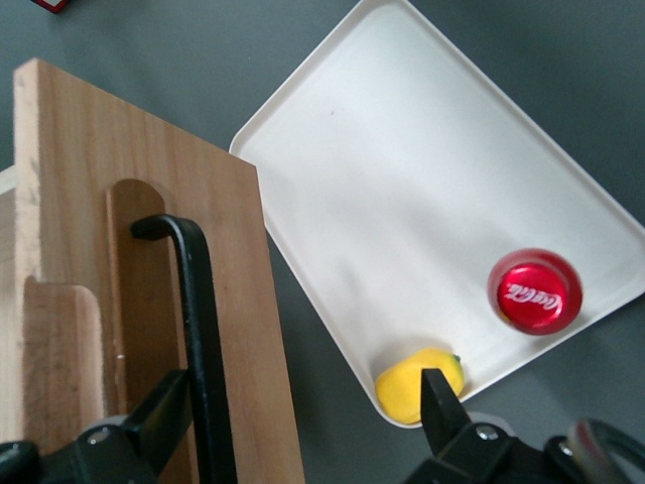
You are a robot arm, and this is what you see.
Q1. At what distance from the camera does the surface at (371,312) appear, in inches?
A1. About 15.3in.

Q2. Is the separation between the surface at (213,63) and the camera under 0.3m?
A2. No.

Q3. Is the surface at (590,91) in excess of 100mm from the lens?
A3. Yes.

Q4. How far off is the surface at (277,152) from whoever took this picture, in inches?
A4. About 17.8in.

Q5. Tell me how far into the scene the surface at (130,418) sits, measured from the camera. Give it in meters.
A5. About 0.107m.

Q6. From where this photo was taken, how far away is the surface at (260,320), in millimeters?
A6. About 226mm.

